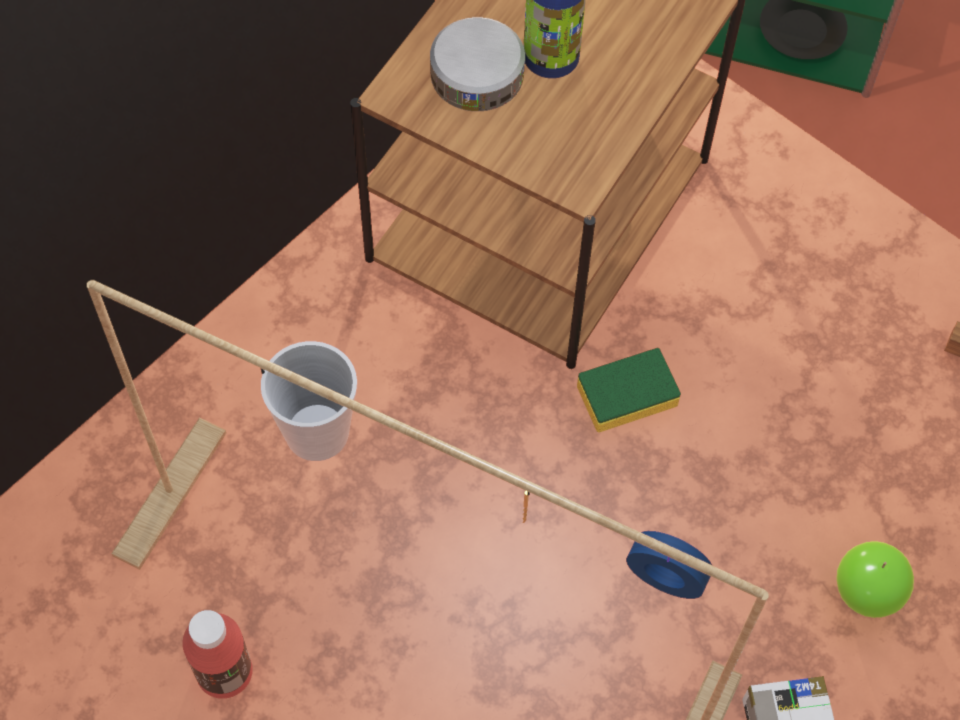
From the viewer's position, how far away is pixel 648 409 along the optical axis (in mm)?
1652

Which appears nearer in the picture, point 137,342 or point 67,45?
point 67,45

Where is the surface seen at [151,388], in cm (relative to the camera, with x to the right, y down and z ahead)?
(-32.8, 2.8, 167.6)

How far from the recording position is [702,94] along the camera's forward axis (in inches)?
66.23

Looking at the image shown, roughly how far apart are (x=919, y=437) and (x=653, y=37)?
47.8 centimetres

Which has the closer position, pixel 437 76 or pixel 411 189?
pixel 437 76

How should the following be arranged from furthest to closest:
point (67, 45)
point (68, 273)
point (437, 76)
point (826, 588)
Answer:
point (68, 273), point (67, 45), point (826, 588), point (437, 76)

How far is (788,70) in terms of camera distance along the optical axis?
286.9cm

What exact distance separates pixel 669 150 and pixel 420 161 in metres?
0.245

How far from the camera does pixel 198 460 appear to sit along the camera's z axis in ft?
5.339

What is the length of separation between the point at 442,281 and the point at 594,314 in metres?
0.160

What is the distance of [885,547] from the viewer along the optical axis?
1.544 metres

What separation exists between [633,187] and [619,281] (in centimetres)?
13.4

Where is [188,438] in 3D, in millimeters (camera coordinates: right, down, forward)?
(-284, 77, 1638)

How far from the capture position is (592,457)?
5.404 feet

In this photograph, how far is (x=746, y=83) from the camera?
2.865 m

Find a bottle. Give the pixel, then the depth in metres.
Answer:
(217, 654), 1.446 metres

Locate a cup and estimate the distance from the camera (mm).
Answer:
(309, 404), 1329 mm

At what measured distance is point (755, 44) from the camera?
2.894 meters
